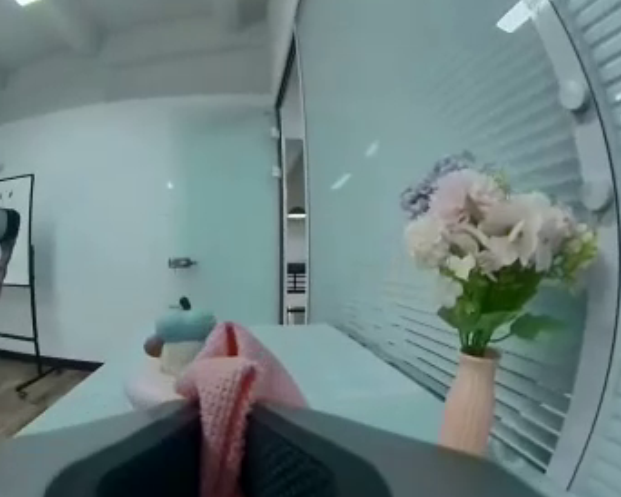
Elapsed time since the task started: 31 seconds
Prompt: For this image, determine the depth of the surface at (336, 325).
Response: 953 mm.

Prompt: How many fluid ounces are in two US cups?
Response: There are 16 US fluid ounces in two US cups.

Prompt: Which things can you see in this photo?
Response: I can see a vase of flowers, a cloth in a gripper, a table, frosted glass panels, a whiteboard on a stand and a rounded object behind the cloth.

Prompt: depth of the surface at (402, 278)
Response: 602 mm.

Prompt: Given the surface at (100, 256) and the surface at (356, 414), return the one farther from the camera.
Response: The surface at (100, 256).

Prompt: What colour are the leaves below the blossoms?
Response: The leaves are green.

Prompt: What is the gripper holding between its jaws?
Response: The gripper is holding a pink cloth between its jaws.

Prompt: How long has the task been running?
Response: The task has been running for 31 seconds.

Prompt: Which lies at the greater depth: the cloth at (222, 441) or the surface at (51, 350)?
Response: The surface at (51, 350).

